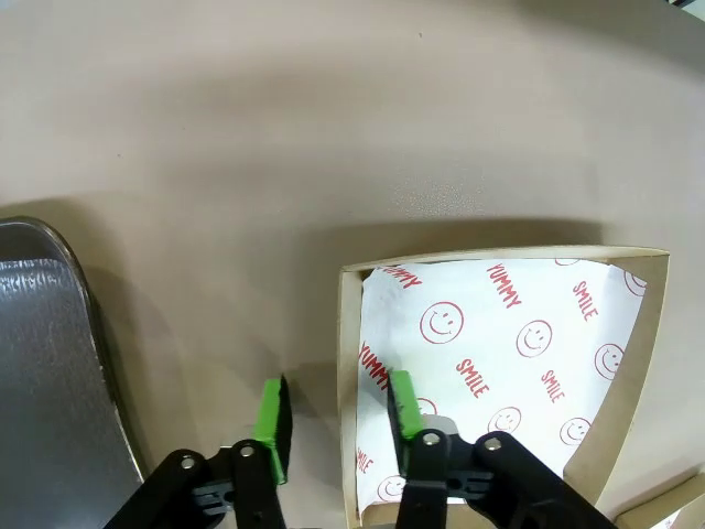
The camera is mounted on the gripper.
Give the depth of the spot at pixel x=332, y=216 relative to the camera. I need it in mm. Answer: ~146mm
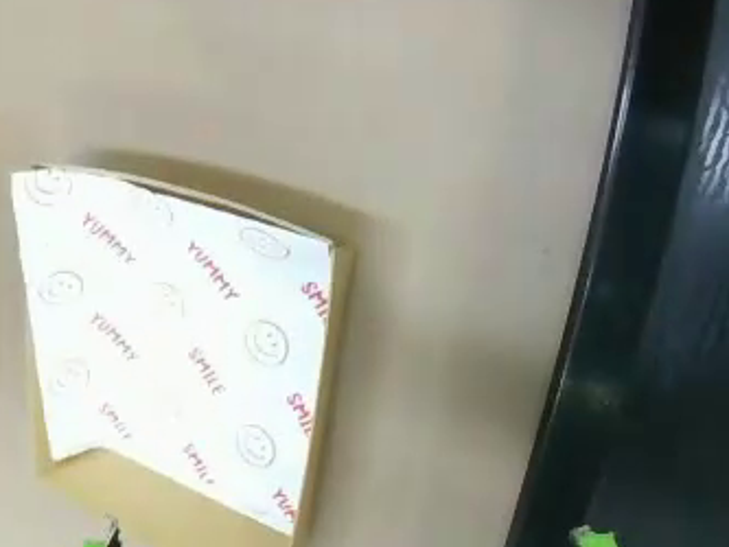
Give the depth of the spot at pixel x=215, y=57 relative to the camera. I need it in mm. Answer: ~265mm
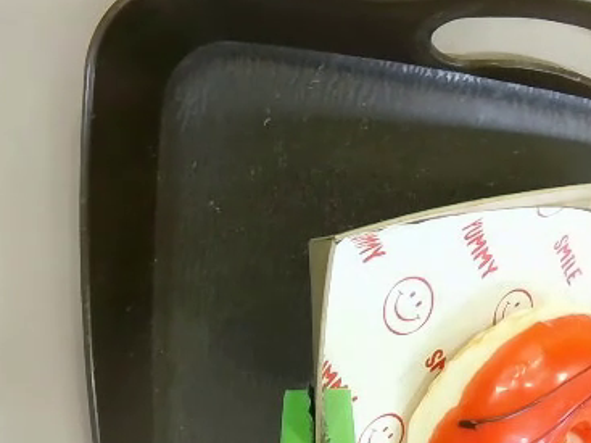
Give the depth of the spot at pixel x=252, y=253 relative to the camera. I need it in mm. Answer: ~211mm
